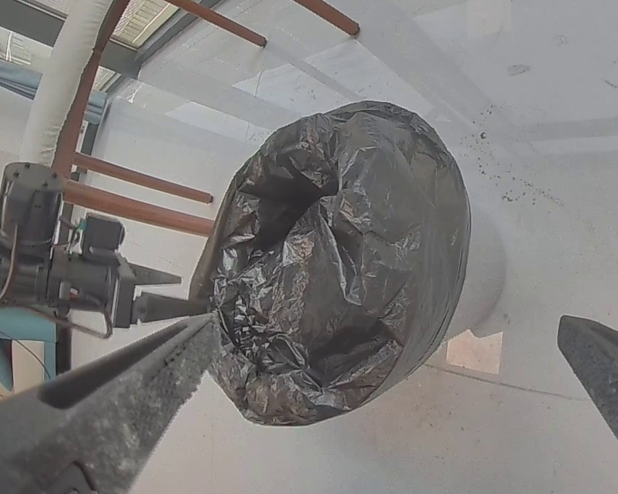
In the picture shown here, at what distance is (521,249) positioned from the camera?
36.6 cm

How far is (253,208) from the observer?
0.35 metres

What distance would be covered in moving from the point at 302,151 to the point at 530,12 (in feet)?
1.23

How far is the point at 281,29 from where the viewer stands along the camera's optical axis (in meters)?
0.78

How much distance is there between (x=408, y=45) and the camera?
49.4 cm

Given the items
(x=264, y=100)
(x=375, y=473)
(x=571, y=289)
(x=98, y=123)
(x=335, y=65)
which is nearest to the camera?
(x=571, y=289)

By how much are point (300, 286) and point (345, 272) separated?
2.91 inches

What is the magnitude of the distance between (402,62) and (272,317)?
0.44 metres

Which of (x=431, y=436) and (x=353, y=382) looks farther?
(x=431, y=436)

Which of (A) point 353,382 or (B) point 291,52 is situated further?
(B) point 291,52

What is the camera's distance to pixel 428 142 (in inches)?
9.00

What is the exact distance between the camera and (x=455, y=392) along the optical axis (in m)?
0.43

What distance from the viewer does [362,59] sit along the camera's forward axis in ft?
1.86

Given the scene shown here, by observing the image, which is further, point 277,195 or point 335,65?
point 335,65

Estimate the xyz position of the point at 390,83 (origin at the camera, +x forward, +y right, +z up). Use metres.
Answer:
(0.519, 0.126, 0.262)

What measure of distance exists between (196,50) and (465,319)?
127.1cm

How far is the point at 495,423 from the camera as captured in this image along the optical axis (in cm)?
38.4

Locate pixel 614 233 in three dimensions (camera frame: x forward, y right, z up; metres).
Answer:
(0.287, 0.314, -0.004)

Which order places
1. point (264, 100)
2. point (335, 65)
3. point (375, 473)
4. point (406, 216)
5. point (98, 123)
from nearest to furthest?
point (406, 216) < point (375, 473) < point (335, 65) < point (264, 100) < point (98, 123)

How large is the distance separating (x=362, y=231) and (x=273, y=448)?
2.119 ft

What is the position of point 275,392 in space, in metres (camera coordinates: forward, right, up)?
(0.270, -0.027, -0.108)

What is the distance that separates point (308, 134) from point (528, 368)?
0.35m

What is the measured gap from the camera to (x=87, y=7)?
13.31 inches
